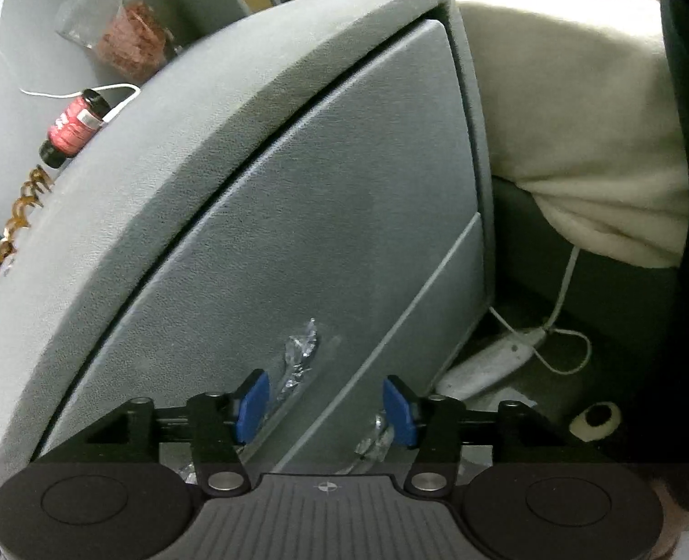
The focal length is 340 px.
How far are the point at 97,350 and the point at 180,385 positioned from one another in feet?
0.165

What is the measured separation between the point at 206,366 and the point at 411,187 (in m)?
0.177

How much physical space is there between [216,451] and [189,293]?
3.60 inches

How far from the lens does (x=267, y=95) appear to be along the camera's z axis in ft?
0.430

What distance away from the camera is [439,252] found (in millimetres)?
296

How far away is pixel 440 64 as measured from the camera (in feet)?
0.635

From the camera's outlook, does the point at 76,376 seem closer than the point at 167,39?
Yes

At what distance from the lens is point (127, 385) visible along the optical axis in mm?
131

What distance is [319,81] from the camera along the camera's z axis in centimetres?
14.5

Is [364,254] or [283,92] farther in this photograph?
[364,254]

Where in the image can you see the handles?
[300, 357]

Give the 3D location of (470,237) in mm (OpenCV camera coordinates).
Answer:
(128, -44, 323)

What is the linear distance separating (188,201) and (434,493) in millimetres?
133

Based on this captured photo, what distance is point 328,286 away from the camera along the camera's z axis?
20.9 centimetres

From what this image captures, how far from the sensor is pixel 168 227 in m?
0.124

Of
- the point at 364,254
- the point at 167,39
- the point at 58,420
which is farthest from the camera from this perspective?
the point at 167,39

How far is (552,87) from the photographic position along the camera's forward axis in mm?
207

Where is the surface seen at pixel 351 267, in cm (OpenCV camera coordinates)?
(0.4, -0.8, 21.7)
